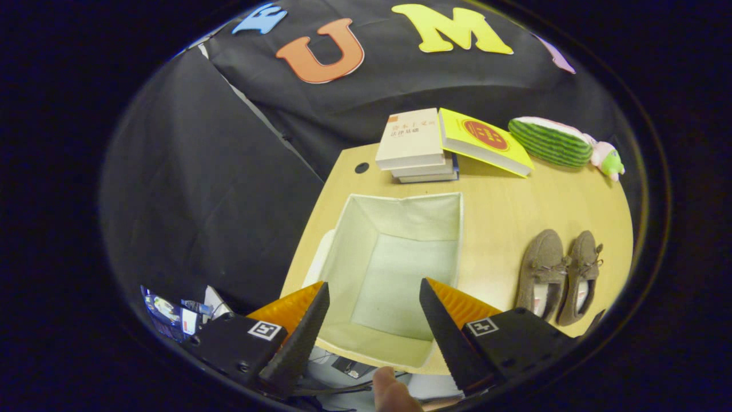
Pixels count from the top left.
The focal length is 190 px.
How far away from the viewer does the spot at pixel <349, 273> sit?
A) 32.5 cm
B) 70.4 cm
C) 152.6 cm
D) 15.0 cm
A
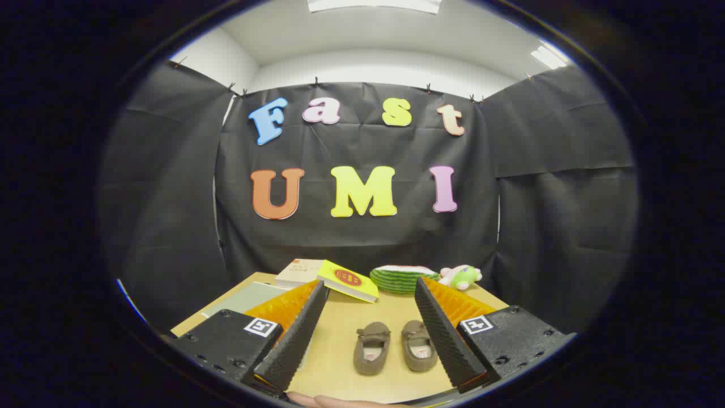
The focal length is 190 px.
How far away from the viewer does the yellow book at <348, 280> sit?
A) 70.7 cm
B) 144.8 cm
A
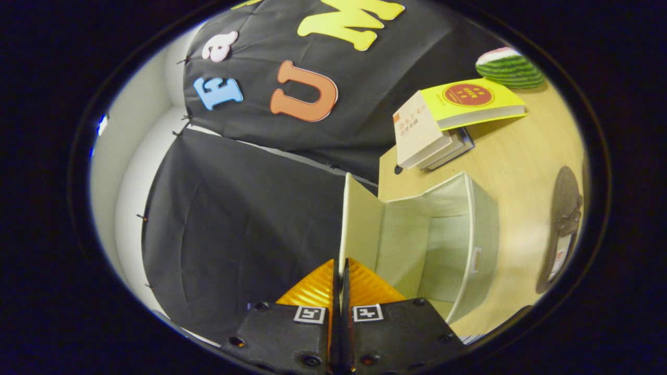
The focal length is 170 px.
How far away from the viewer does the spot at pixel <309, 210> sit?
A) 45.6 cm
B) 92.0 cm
B
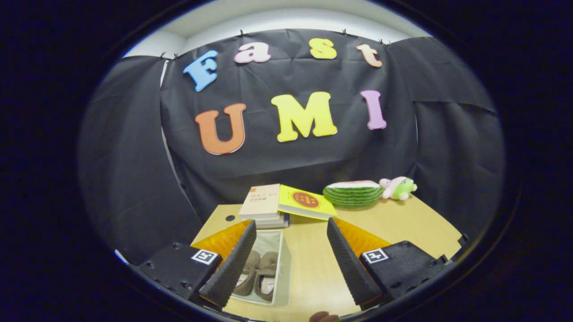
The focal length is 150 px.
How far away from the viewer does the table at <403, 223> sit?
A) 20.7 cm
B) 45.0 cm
B
